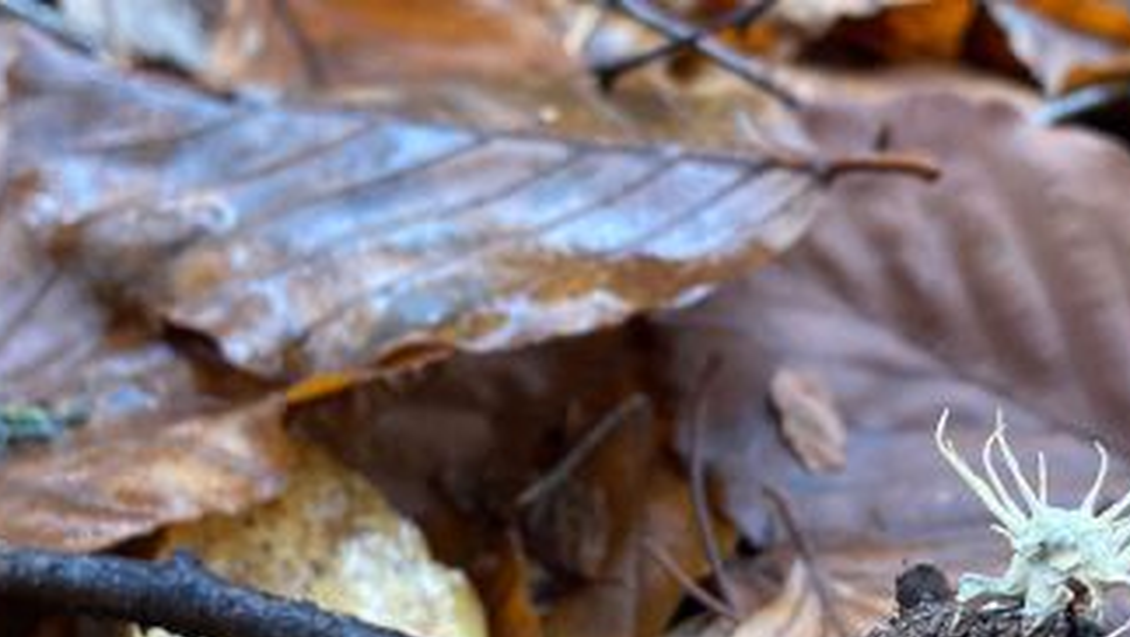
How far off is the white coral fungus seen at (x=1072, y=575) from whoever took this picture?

16.8 centimeters.

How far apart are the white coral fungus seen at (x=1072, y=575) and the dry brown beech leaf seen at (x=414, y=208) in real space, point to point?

10.8 centimeters.

